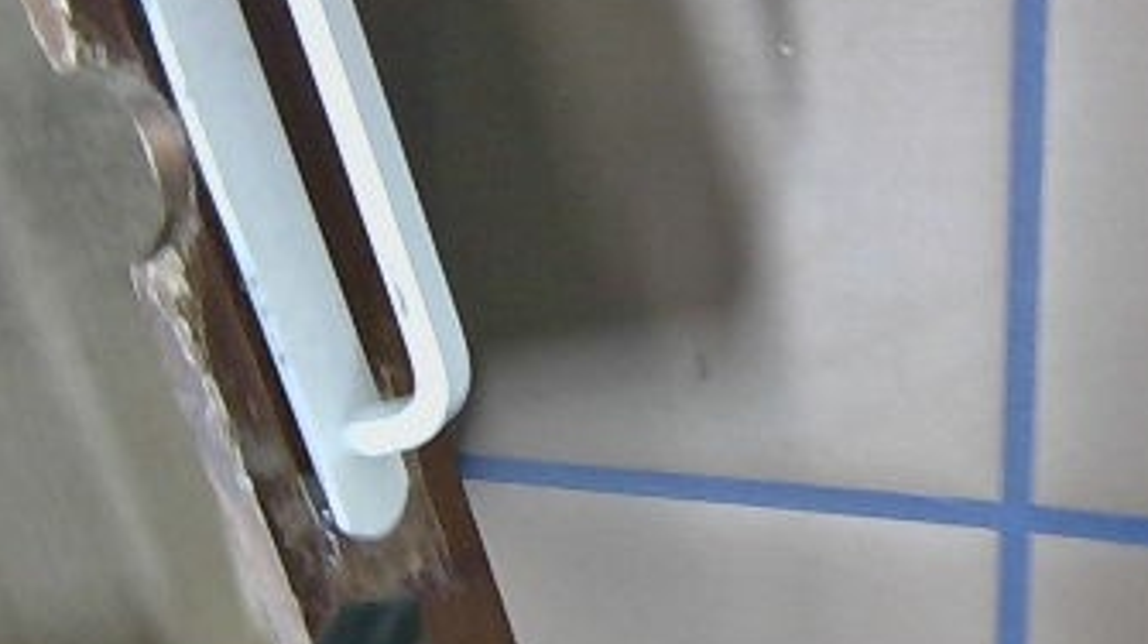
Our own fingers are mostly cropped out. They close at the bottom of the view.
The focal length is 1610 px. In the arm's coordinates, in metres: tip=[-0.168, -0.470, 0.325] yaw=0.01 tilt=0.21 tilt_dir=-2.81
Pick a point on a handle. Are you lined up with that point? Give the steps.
Handle: at (265, 83)
Going straight down, the gripper lands at: (1072, 89)
Gap right in the image ≈ -0.150 m
Gap up in the image ≈ 0.027 m
Image right, in the arm's axes = (cos(yaw), sin(yaw)) = (cos(0.01), sin(0.01)) = (1.000, 0.010)
Image up, in the arm's axes = (-sin(yaw), cos(yaw)) = (-0.010, 1.000)
Move = gap right · image right + gap up · image up = -0.150 · (1.000, 0.010) + 0.027 · (-0.010, 1.000) = (-0.150, 0.025) m
New position = tip + move = (-0.168, -0.470) + (-0.150, 0.025) = (-0.318, -0.445) m
Length of the move = √((-0.150)² + 0.025²) = 0.152 m
Lined up (within 0.02 m)? 0.152 ≥ 0.02, so no
